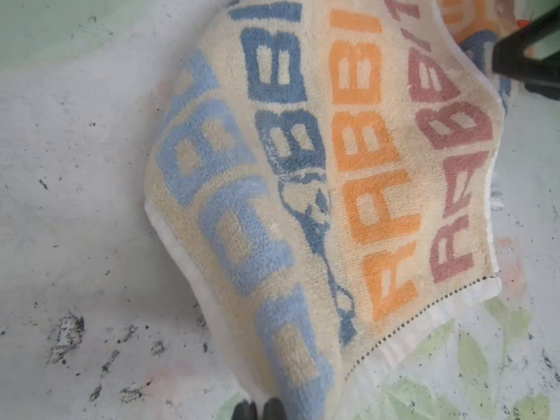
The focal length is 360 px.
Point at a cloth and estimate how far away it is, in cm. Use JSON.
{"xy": [328, 144], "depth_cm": 19.7}
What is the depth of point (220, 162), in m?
0.150
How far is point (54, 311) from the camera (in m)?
0.148
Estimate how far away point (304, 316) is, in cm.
13.1
